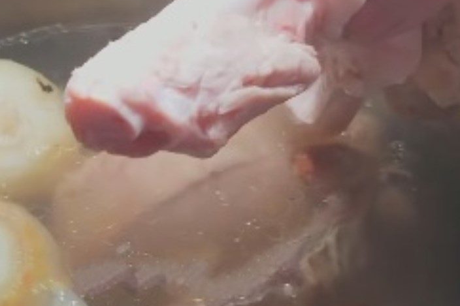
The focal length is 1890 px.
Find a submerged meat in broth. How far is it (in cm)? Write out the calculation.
Pixel: (215, 225)
Edges: (68, 251), (372, 188)
Span in pixels = √((372 - 68)² + (251 - 188)²) = 310 px
True span ≈ 14.0 cm
Distance = focal length · true span / span in pixels = 1890 · 14.0 / 310 = 85.4 cm
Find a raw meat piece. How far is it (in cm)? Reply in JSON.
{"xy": [201, 62], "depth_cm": 71.5}
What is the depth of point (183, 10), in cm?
73.3
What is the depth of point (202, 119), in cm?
71.3
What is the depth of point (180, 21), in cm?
72.8
